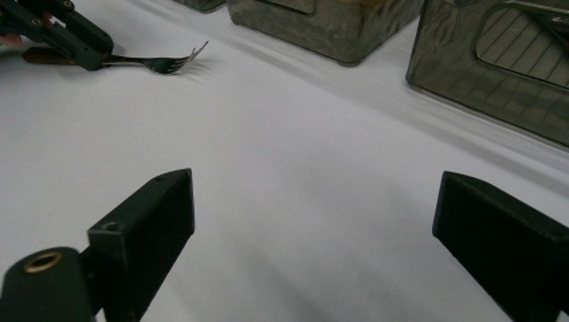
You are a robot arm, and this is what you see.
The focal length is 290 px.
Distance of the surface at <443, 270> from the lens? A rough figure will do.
The camera is 12 cm from the surface at <443, 270>.

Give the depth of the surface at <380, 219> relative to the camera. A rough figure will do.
The surface at <380, 219> sits about 14 cm away.

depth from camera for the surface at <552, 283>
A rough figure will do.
6 cm, roughly.

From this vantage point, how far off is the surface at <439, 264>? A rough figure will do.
I'd estimate 12 cm.

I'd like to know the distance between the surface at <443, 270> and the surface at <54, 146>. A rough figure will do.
Straight line: 25 cm.

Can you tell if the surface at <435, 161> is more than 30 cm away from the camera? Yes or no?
no

